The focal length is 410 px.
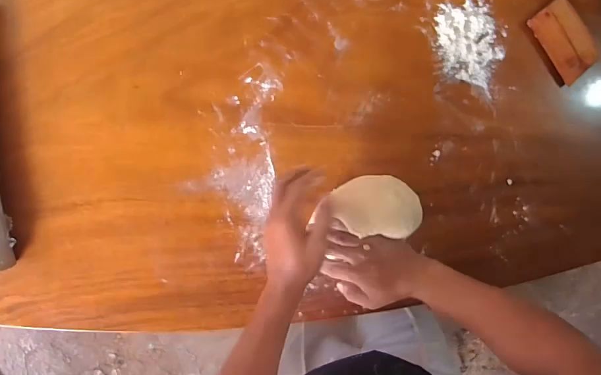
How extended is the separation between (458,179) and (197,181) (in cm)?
40.6

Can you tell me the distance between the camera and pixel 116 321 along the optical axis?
64.2cm

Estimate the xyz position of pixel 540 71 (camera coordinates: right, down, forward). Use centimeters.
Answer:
(40.2, -19.5, 57.8)

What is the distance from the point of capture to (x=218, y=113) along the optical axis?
0.599m

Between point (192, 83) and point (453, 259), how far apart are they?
498 millimetres

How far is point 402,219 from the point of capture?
51.3cm

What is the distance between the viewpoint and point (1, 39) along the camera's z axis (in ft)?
1.920

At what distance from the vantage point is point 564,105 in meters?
0.578

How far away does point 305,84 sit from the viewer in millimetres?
592

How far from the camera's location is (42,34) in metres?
0.581

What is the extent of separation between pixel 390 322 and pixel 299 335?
0.213 metres

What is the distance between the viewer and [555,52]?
21.91 inches

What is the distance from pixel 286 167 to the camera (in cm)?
60.0

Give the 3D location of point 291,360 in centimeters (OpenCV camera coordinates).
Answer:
(-2.0, 33.1, 72.8)

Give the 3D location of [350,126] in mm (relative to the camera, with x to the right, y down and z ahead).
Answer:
(75, -91, 596)

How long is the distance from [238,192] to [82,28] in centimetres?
39.6
